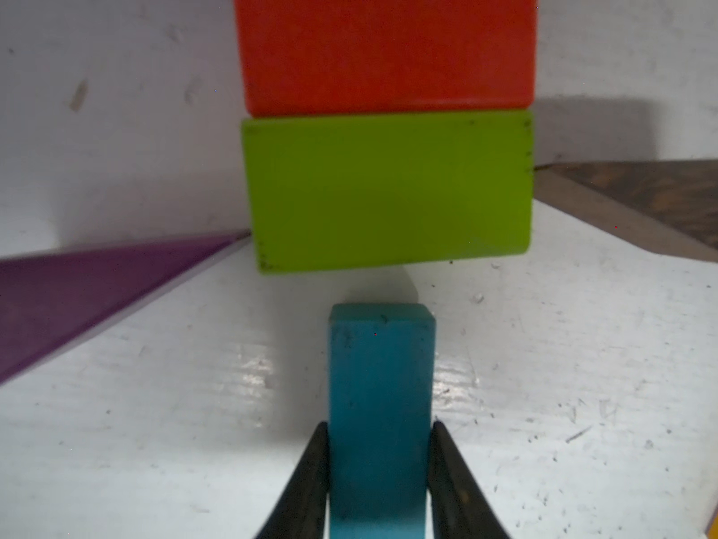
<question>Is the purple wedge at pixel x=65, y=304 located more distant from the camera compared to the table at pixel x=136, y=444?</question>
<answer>no</answer>
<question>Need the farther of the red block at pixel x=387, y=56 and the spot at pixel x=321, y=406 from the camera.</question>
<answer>the spot at pixel x=321, y=406</answer>
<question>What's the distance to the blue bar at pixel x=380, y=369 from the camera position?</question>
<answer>8.4 centimeters</answer>
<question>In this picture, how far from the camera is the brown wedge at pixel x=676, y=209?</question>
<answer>6.7 centimeters</answer>
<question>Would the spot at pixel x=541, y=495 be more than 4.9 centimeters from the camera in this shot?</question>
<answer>yes</answer>
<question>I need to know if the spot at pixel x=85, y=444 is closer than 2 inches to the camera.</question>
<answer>no</answer>
